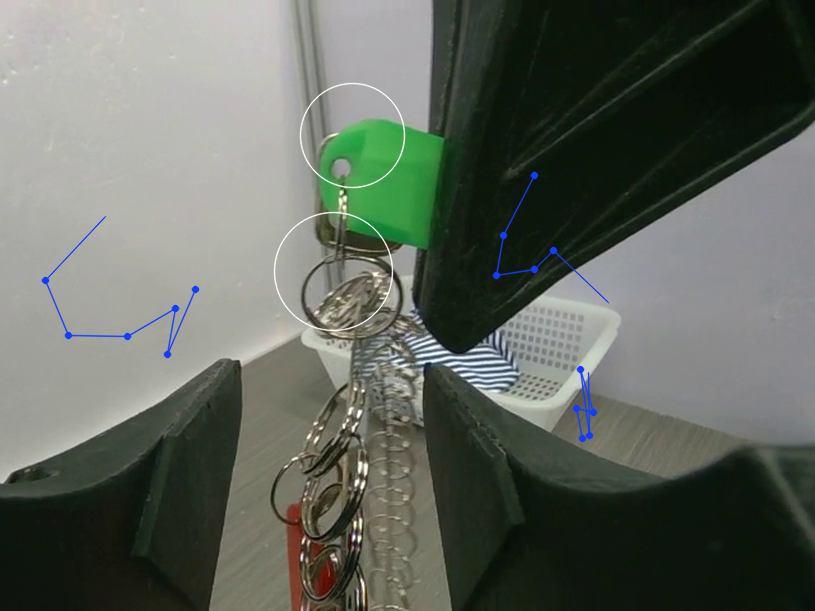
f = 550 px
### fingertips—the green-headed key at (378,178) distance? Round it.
0.06m

